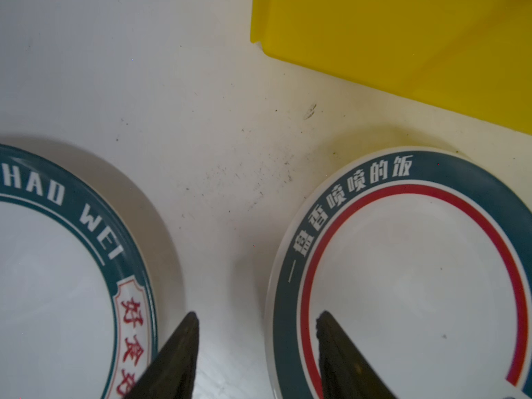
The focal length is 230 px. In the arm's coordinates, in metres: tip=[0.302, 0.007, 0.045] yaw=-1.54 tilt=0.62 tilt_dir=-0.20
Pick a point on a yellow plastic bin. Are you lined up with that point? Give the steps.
Yellow plastic bin: pixel (485, 54)
Going straight down, the gripper lands at: (246, 296)
Offset right in the picture ≈ 0.112 m
Offset up in the picture ≈ 0.115 m
Picture right, in the arm's axes = (cos(yaw), sin(yaw)) = (cos(-1.54), sin(-1.54)) = (0.031, -1.000)
Picture up, in the arm's axes = (-sin(yaw), cos(yaw)) = (1.000, 0.031)
Move = offset right × picture right + offset up × picture up = 0.112 × (0.031, -1.000) + 0.115 × (1.000, 0.031) = (0.118, -0.108) m
Target = tip + move = (0.302, 0.007) + (0.118, -0.108) = (0.420, -0.101) m
Length of the move = √(0.118² + (-0.108)²) = 0.160 m
Lined up (within 0.02 m)? 0.160 ≥ 0.02, so no
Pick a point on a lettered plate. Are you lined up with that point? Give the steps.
Lettered plate: pixel (42, 310)
Going straight down, the gripper lands at: (246, 296)
Offset right in the picture ≈ -0.104 m
Offset up in the picture ≈ -0.002 m
Picture right, in the arm's axes = (cos(yaw), sin(yaw)) = (cos(-1.54), sin(-1.54)) = (0.031, -1.000)
Picture up, in the arm's axes = (-sin(yaw), cos(yaw)) = (1.000, 0.031)
Move = offset right × picture right + offset up × picture up = -0.104 × (0.031, -1.000) + (-0.002) × (1.000, 0.031) = (-0.005, 0.104) m
Target = tip + move = (0.302, 0.007) + (-0.005, 0.104) = (0.297, 0.111) m
Length of the move = √((-0.005)² + 0.104²) = 0.104 m
Lined up (within 0.02 m)? 0.104 ≥ 0.02, so no
